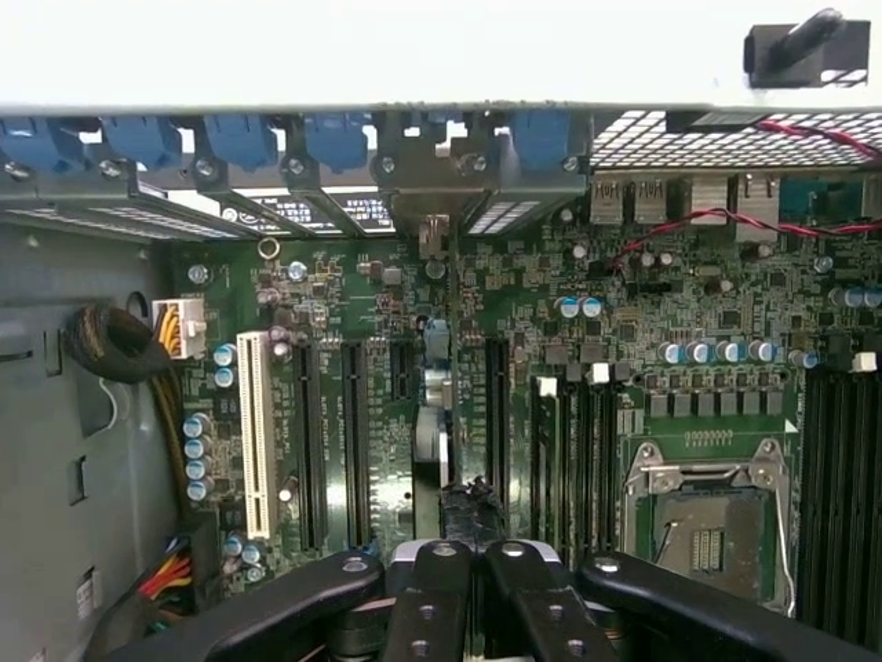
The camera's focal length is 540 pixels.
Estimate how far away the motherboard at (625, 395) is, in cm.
23.9
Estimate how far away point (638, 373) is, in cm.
23.8
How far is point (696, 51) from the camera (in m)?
0.08
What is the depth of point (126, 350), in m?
0.18
